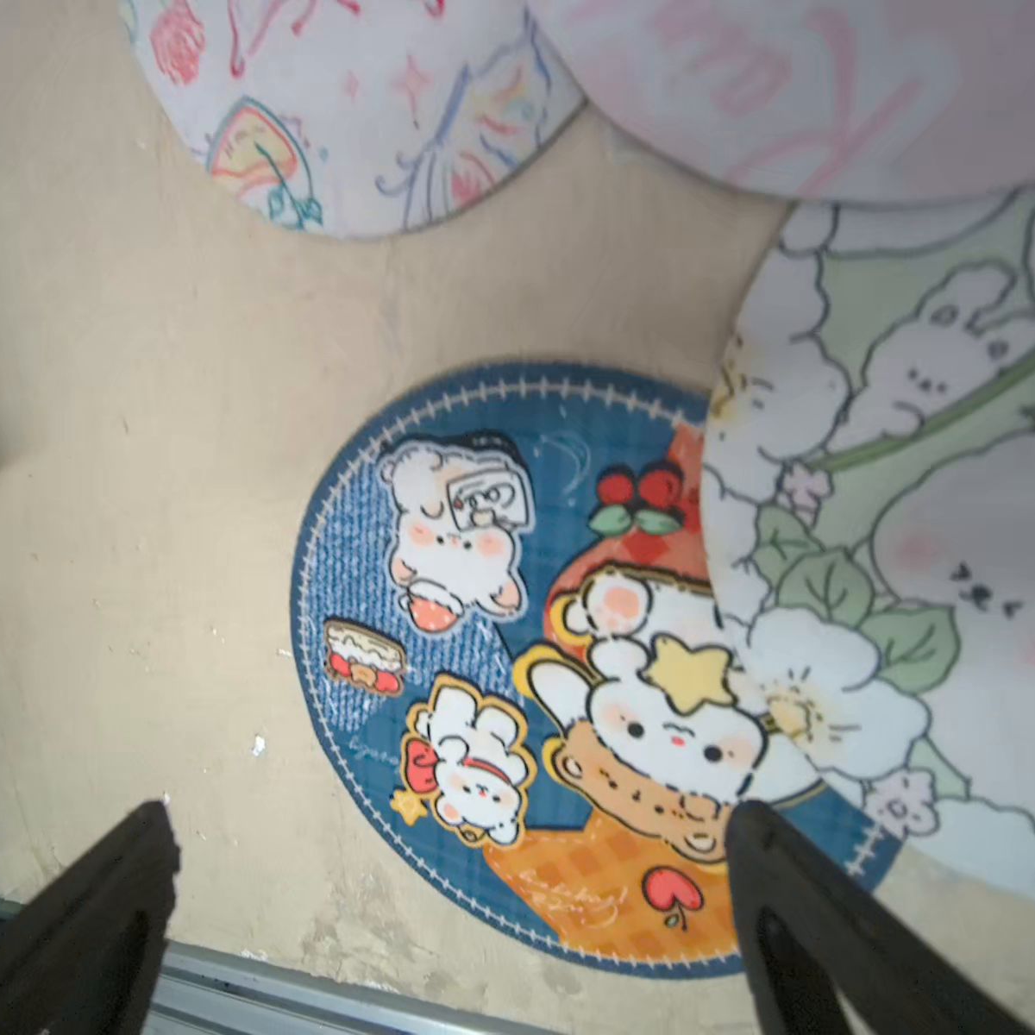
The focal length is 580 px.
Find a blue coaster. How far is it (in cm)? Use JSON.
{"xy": [539, 738], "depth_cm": 17.7}
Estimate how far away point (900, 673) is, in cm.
13.1
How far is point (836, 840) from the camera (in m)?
0.146
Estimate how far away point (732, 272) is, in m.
0.126
